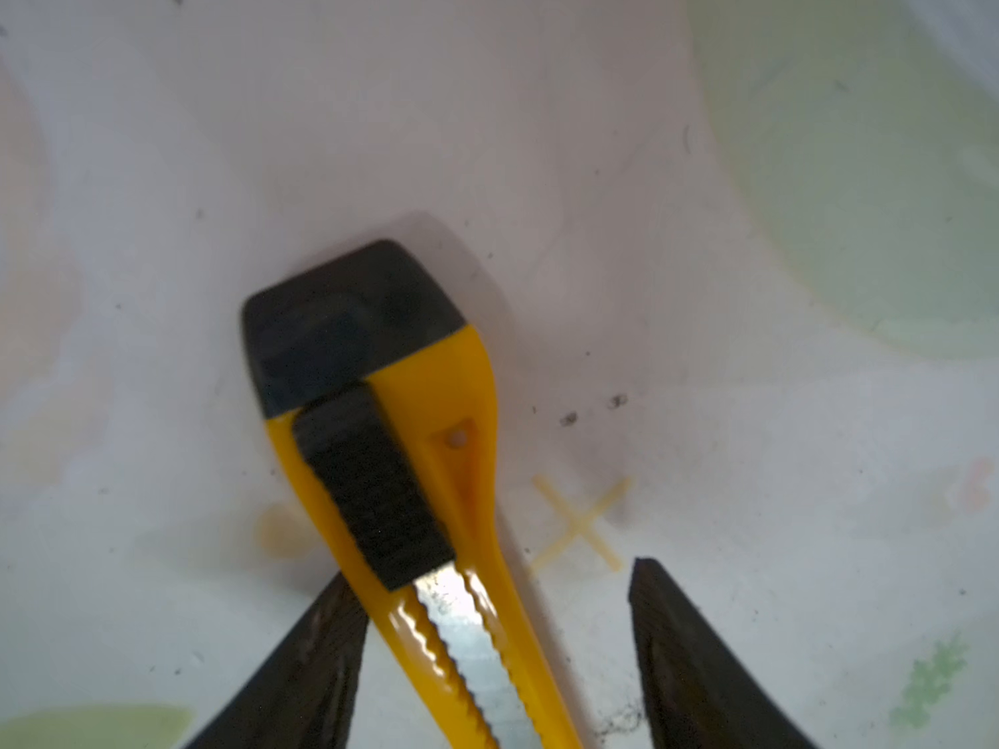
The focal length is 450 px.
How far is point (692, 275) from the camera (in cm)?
9.3
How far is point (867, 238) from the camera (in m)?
0.099
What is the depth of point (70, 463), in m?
0.079
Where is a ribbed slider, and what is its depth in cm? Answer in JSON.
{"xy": [373, 489], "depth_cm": 7.1}
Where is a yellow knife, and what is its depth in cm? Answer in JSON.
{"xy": [423, 502], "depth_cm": 7.4}
